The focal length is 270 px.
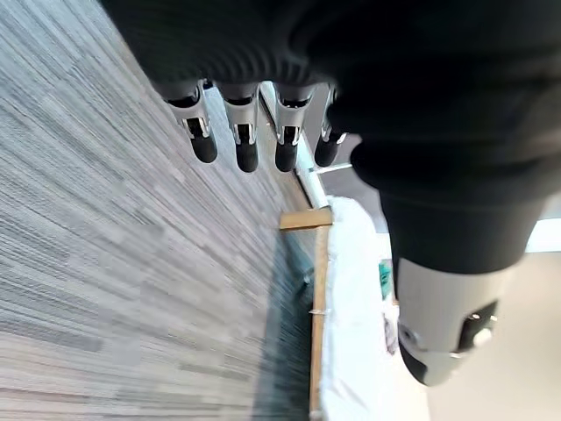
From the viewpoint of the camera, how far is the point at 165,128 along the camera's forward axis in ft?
3.019

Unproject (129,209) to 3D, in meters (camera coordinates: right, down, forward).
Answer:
(-0.442, -0.047, 0.772)

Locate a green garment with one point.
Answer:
(386, 278)

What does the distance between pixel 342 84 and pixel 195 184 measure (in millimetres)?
1030

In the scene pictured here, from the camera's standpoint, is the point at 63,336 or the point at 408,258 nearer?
the point at 408,258

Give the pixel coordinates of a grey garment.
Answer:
(391, 332)

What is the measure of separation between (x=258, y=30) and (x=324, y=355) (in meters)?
1.389

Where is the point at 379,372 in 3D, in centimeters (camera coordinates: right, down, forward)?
(40.4, 63.5, 118.9)

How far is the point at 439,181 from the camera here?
2.69 inches

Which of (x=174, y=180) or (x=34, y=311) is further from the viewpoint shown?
(x=174, y=180)

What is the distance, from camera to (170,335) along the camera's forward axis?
0.866 metres

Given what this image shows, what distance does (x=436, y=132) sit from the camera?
6.2 cm

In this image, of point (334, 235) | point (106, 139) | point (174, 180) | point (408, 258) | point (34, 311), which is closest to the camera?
point (408, 258)

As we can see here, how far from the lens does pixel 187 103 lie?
0.119m

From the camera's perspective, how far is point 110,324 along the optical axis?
696 millimetres

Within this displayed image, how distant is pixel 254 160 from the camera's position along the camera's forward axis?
0.562ft

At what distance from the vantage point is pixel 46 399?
21.79 inches

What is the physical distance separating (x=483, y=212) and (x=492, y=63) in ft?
0.116

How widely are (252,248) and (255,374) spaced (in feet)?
1.950
